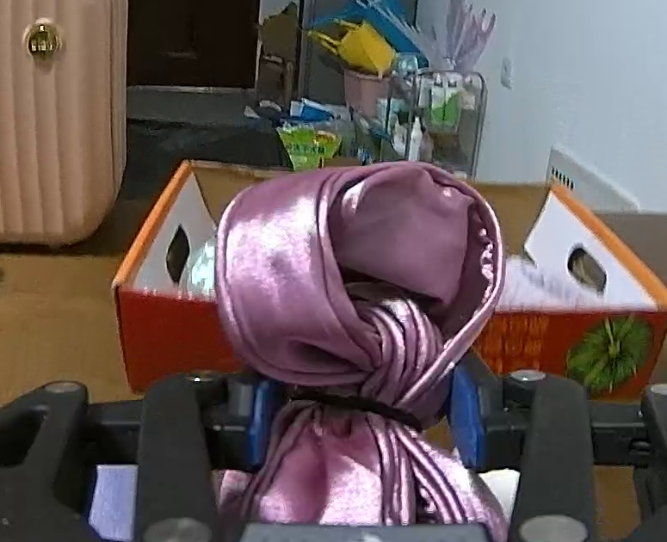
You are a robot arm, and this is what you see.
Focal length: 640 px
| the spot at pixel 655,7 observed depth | 111 cm |
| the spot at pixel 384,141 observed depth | 240 cm |
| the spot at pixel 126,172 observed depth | 130 cm |
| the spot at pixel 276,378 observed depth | 12 cm |
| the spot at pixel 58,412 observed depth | 9 cm |
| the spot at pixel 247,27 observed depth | 451 cm |
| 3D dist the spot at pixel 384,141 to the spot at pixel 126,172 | 130 cm |
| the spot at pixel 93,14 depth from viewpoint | 43 cm |
